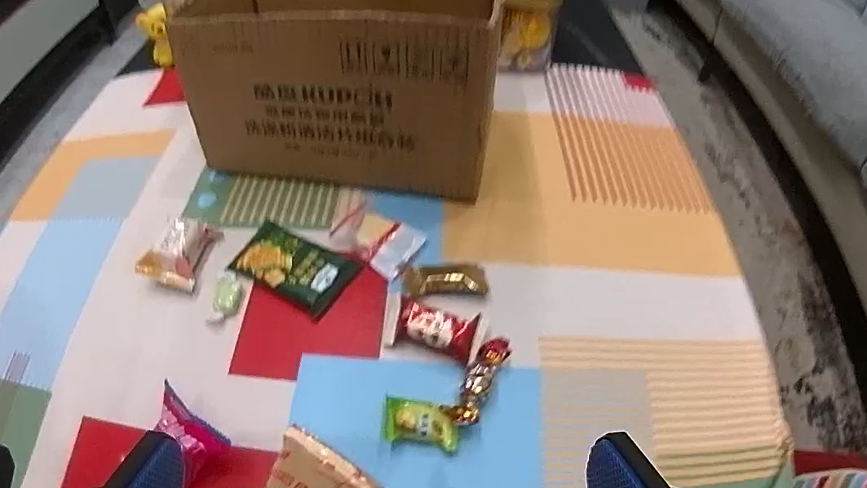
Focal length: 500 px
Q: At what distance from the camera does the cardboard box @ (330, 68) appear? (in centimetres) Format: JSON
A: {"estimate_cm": 30}
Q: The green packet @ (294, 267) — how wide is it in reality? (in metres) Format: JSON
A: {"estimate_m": 0.04}
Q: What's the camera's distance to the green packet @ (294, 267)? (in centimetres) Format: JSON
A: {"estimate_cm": 35}
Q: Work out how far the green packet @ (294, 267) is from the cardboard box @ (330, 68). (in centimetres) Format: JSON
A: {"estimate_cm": 14}
